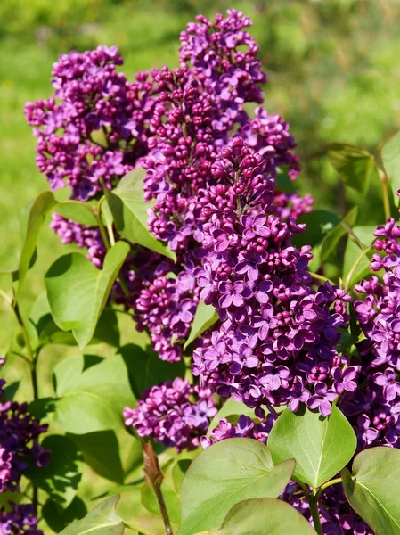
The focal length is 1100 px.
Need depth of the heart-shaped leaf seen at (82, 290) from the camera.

64.0 centimeters.

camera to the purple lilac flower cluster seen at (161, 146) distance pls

59.8 centimeters.

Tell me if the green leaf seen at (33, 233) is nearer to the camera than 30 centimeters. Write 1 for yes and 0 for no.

0

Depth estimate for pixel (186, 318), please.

60.4 centimeters.

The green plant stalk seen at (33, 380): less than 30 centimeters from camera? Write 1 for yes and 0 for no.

0

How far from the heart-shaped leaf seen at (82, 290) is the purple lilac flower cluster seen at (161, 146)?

10.1 centimeters.

